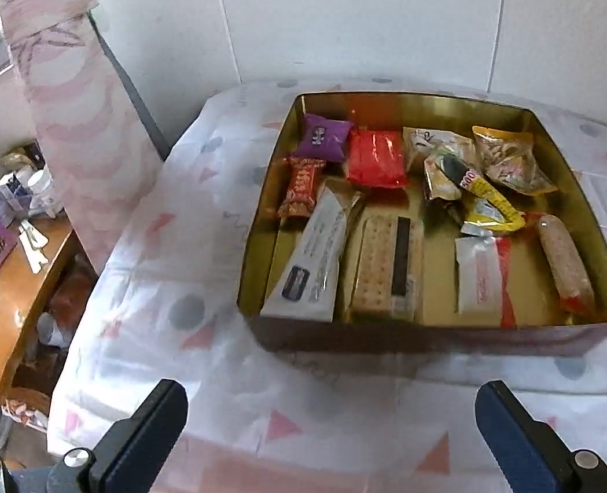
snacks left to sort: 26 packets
For this image, determine the depth of the spot located at x=313, y=256. Measure in millimeters.
Answer: Approximately 259 mm.
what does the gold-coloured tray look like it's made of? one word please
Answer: metal
Is the curtain located at x=61, y=66 more distant from the camera than 700 mm?
Answer: No.
Looking at this photo, what's the depth of the spot at pixel x=562, y=148, in millimeters?
Answer: Approximately 357 mm.
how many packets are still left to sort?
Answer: 26 packets
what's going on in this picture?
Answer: an open gold-coloured tin of assorted wrapped snacks sits on a pale patterned cloth, with two dark gripper fingers in the foreground.
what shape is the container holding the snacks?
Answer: rectangular with rounded corners
